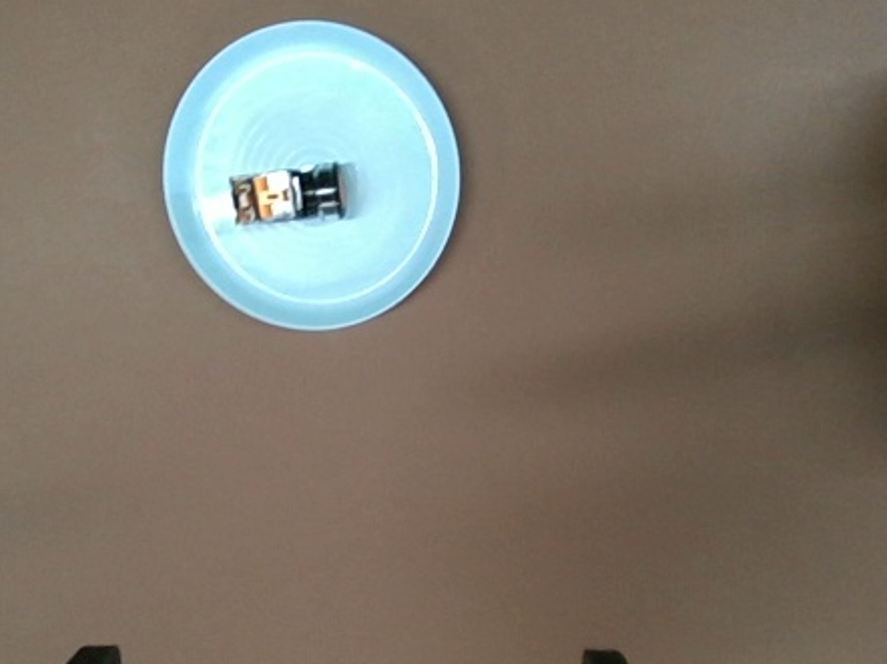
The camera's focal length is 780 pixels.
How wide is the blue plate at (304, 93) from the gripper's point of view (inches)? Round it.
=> 7 inches.
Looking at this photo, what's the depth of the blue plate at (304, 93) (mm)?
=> 476 millimetres.
